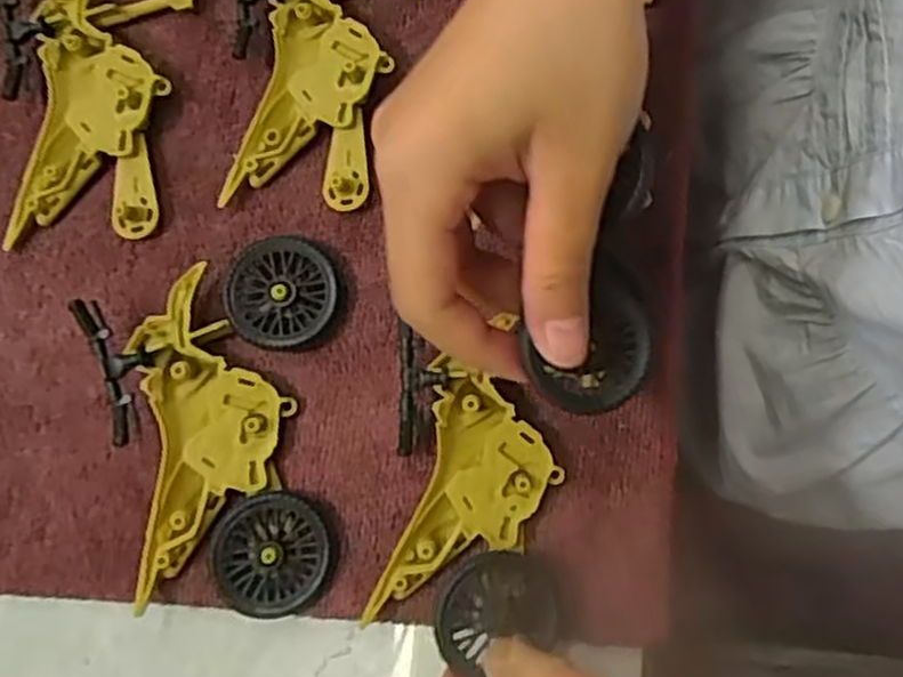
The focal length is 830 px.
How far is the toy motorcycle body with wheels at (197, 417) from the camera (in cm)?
26.9
